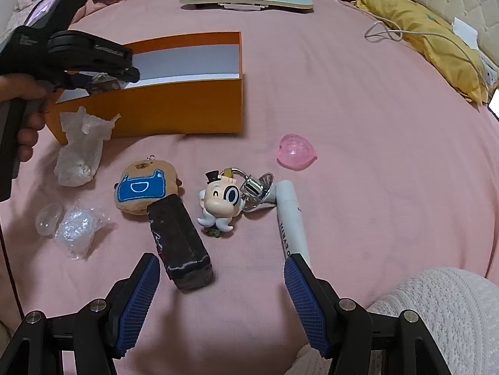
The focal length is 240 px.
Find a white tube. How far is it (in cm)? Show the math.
Location: (292, 224)
Edge pixels: (279, 227), (303, 223)
Size in pixels = √((303 - 279)² + (227 - 223)²) = 24 px
Actual size ≈ 1.7 cm
Distance = focal length · actual size / size in pixels = 240 · 1.7 / 24 = 17.0 cm
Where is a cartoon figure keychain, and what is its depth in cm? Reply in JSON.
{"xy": [221, 201], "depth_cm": 16.3}
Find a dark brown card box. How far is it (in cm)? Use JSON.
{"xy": [179, 244], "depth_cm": 13.7}
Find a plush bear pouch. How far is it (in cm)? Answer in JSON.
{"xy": [145, 186], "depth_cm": 17.1}
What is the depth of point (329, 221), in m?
0.17
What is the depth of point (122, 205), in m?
0.17
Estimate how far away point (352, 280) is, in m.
0.15
